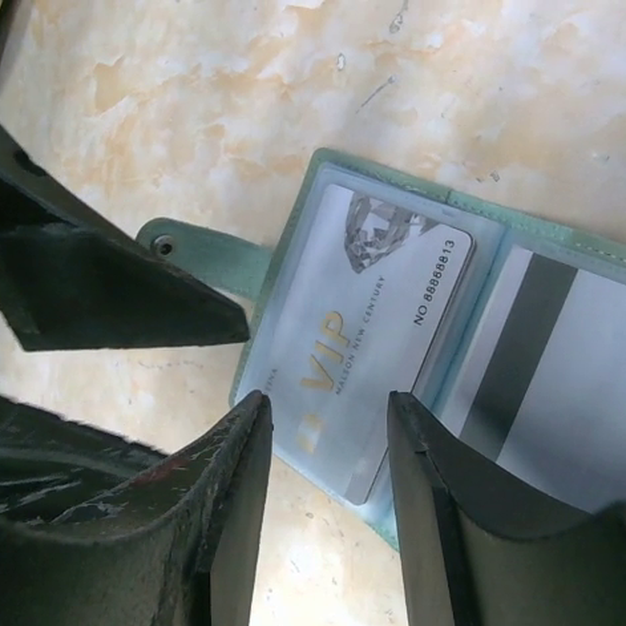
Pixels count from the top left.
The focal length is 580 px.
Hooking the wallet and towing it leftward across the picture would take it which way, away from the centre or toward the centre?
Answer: toward the centre
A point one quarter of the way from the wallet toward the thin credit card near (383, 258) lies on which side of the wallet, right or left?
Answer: left
